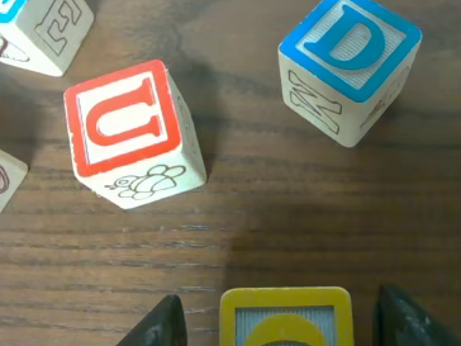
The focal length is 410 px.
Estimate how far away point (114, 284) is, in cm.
12.7
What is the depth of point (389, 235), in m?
0.12
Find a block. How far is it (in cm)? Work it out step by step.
Pixel: (347, 51)
Edge pixels: (304, 116), (384, 7)
Size in the image = sqrt((384 - 304)^2 + (116 - 7)^2) = 135 px
Real size ≈ 4.0 cm
Distance from the camera = focal length * real size / size in the image = 410 * 4.0 / 135 = 12.1 cm
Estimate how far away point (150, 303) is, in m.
0.12
